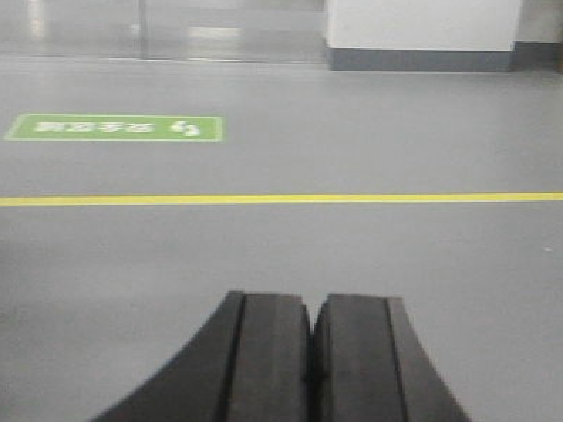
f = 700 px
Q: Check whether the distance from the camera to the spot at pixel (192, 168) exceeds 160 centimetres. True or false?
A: true
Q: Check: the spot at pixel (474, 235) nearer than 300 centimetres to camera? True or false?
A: true
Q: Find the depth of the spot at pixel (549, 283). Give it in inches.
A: 72.7
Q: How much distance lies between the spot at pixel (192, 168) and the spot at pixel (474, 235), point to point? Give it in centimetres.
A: 96.4
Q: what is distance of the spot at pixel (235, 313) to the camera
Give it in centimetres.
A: 11.2
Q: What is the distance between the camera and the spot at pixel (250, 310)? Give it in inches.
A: 4.4
